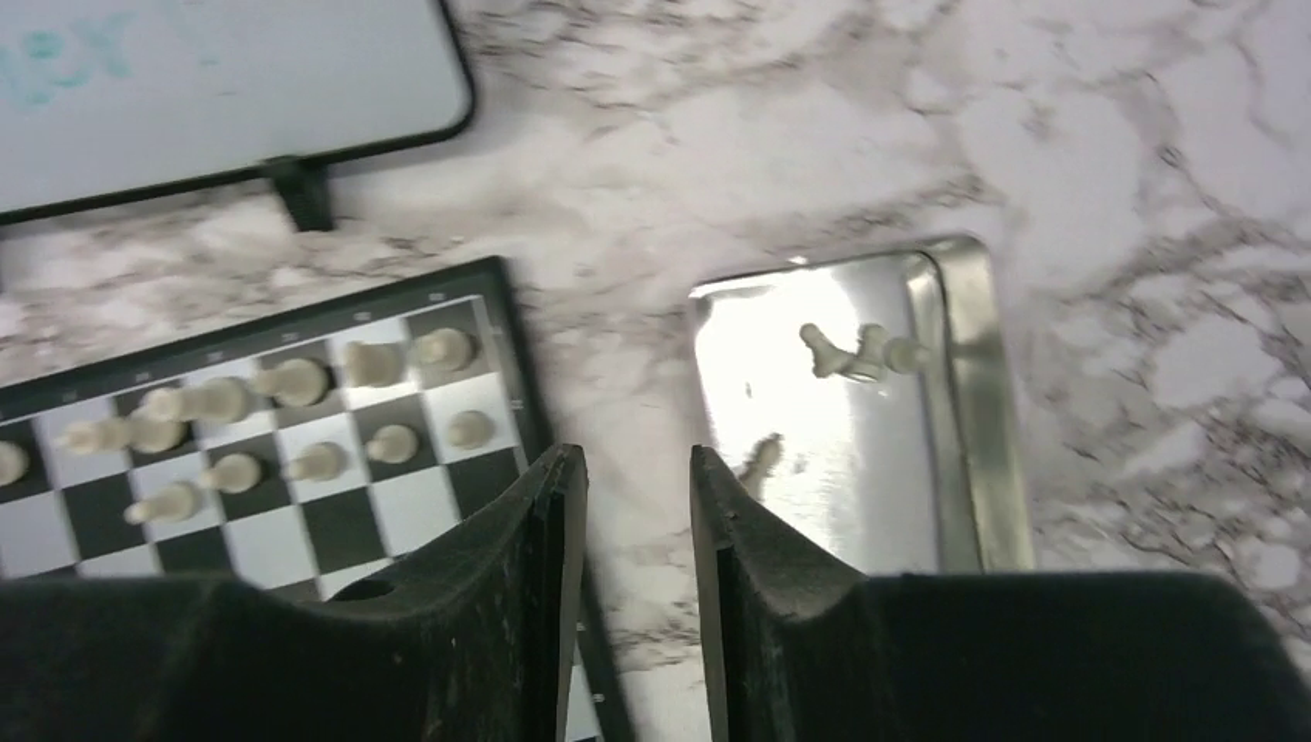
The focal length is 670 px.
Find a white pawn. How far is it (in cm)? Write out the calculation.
Position in the image: (393, 447)
Edge pixels: (367, 444), (416, 444)
Size in pixels = 416 - 367 = 49 px
Physical size ~ 2.0 cm
Depth = focal length * physical size / size in pixels = 670 * 2.0 / 49 = 27.3 cm
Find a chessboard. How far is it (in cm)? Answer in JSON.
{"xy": [124, 432], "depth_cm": 27.3}
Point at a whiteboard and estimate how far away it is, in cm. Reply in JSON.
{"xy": [161, 91], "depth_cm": 23.6}
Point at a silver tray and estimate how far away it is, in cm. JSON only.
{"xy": [894, 479], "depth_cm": 29.6}
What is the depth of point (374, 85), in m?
0.25
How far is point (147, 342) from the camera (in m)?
0.29
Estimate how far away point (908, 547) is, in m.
0.30
